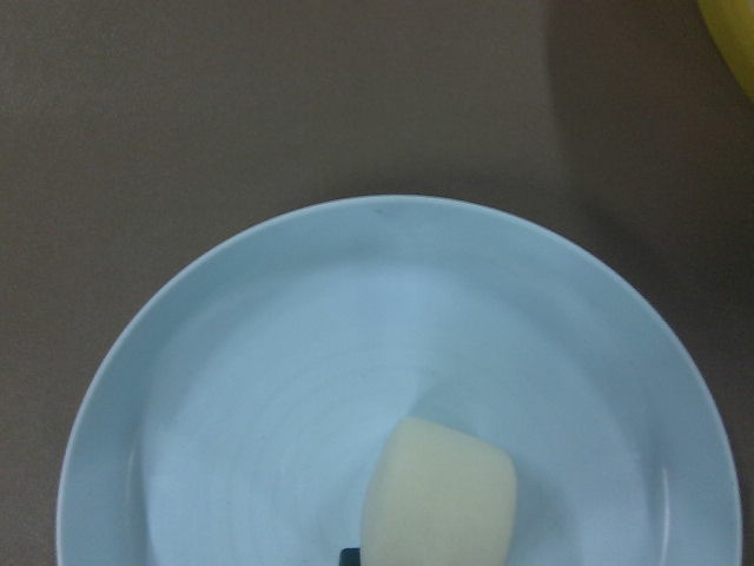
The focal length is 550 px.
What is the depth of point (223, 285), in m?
0.155
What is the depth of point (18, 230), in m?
0.169
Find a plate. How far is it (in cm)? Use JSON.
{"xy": [242, 407], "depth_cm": 16.4}
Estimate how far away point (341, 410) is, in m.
0.165
